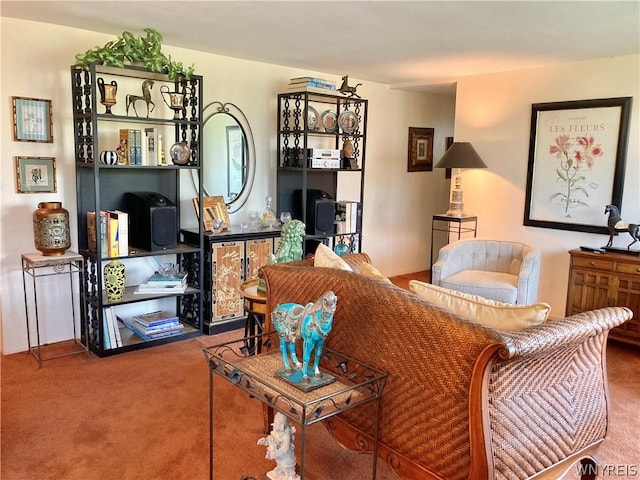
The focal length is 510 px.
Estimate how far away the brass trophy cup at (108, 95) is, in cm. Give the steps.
Opposite edges: (111, 81), (111, 114)
True size: about 22.0 cm
Size in the image = 114 - 81 = 33 px
Depth = focal length * true size / size in the image = 510 * 22.0 / 33 = 340.0 cm
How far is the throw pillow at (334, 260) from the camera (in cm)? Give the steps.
Opposite edges: (313, 264), (352, 269)
True size: about 18.6 cm
Size in the image = sqrt((352 - 313)^2 + (269 - 264)^2) = 39 px
Depth = focal length * true size / size in the image = 510 * 18.6 / 39 = 243.2 cm
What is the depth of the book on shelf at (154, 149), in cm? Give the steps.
Opposite edges: (153, 127), (154, 165)
True size: about 27.2 cm
Size in the image = sqrt((154 - 153)^2 + (165 - 127)^2) = 38 px
Depth = focal length * true size / size in the image = 510 * 27.2 / 38 = 365.1 cm
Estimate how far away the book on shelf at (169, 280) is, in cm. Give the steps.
Opposite edges: (148, 279), (186, 280)
True size: about 28.7 cm
Size in the image = sqrt((186 - 148)^2 + (280 - 279)^2) = 38 px
Depth = focal length * true size / size in the image = 510 * 28.7 / 38 = 385.2 cm
